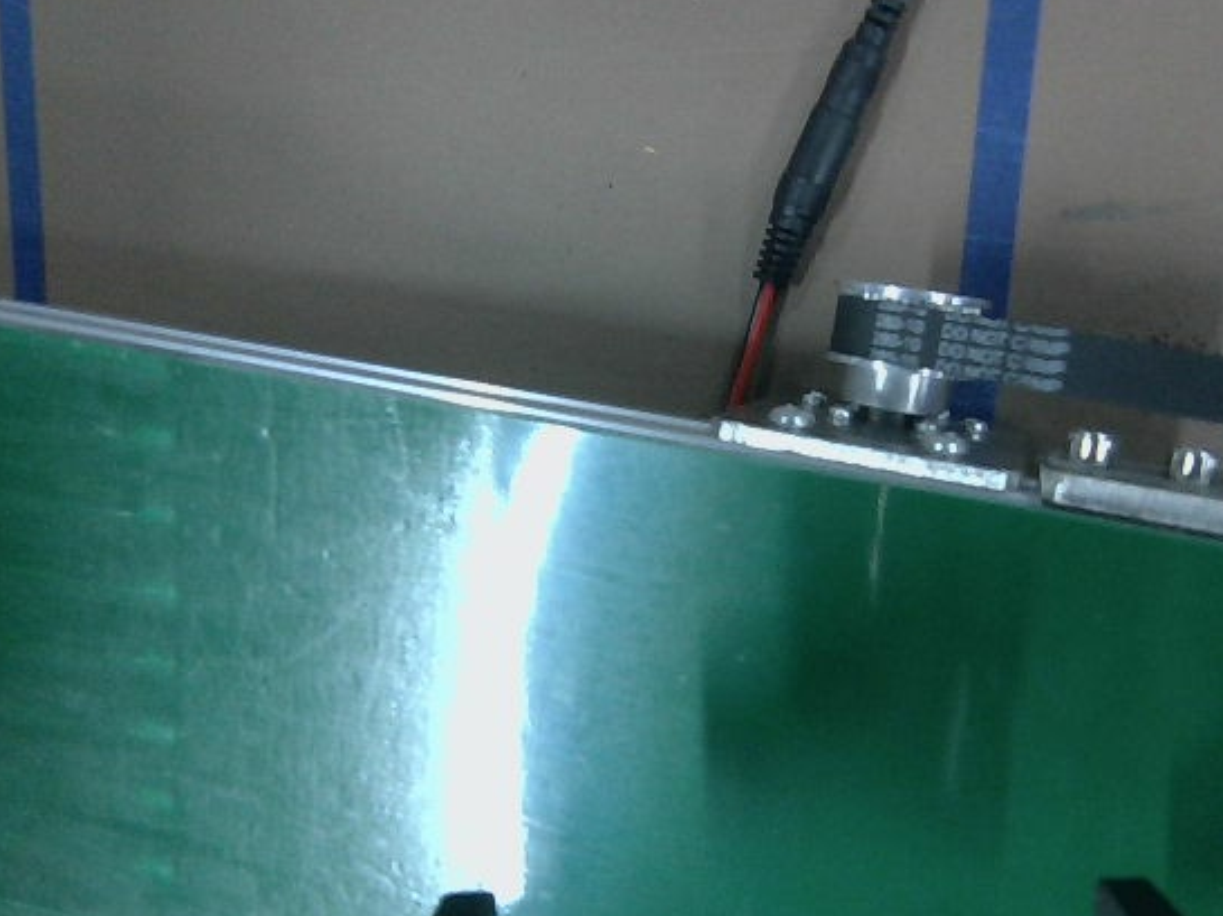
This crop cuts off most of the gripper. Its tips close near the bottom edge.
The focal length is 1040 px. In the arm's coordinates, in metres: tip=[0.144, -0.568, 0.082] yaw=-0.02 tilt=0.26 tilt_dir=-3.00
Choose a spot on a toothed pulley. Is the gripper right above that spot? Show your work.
Toothed pulley: at (894, 388)
Where the gripper would land: (807, 868)
Gap right in the image ≈ 0.011 m
Gap up in the image ≈ 0.079 m
Image right, in the arm's axes = (cos(yaw), sin(yaw)) = (cos(-0.02), sin(-0.02)) = (1.000, -0.020)
Image up, in the arm's axes = (-sin(yaw), cos(yaw)) = (0.020, 1.000)
Move = gap right × image right + gap up × image up = 0.011 × (1.000, -0.020) + 0.079 × (0.020, 1.000) = (0.013, 0.079) m
Goal = tip + move = (0.144, -0.568) + (0.013, 0.079) = (0.157, -0.489) m
Distance to move = √(0.013² + 0.079²) = 0.080 m
Lined up (within 0.02 m)? 0.080 ≥ 0.02, so no
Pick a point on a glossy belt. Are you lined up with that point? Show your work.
Glossy belt: at (888, 731)
Where the gripper would land: (807, 868)
Gap right in the image ≈ 0.012 m
Gap up in the image ≈ 0.025 m
Image right, in the arm's axes = (cos(yaw), sin(yaw)) = (cos(-0.02), sin(-0.02)) = (1.000, -0.020)
Image up, in the arm's axes = (-sin(yaw), cos(yaw)) = (0.020, 1.000)
Move = gap right × image right + gap up × image up = 0.012 × (1.000, -0.020) + 0.025 × (0.020, 1.000) = (0.013, 0.025) m
Goal = tip + move = (0.144, -0.568) + (0.013, 0.025) = (0.157, -0.543) m
Distance to move = √(0.013² + 0.025²) = 0.028 m
Lined up (within 0.02 m)? 0.028 ≥ 0.02, so no
